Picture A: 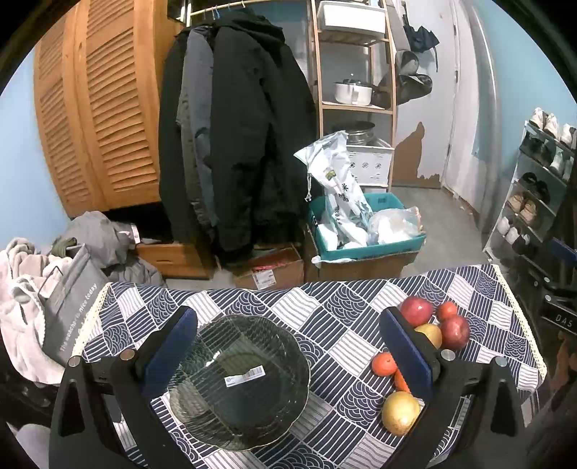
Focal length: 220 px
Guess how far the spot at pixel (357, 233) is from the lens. approx. 65.4 cm
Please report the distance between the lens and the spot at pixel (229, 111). approx. 47.0 cm
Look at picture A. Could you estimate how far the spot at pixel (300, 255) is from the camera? approx. 85.1 cm
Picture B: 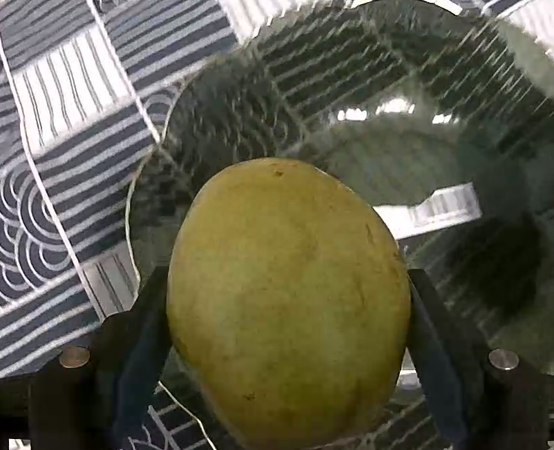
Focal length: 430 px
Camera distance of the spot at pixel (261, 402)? approx. 8.2 cm
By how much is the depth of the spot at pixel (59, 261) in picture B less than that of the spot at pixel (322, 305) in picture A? 22.2 cm
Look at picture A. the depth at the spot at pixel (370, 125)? approx. 81.0 cm
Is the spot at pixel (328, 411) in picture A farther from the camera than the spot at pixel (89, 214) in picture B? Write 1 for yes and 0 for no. 1
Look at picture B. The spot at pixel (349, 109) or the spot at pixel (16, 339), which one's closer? the spot at pixel (16, 339)
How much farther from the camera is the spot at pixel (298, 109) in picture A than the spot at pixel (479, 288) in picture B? 39.8 cm
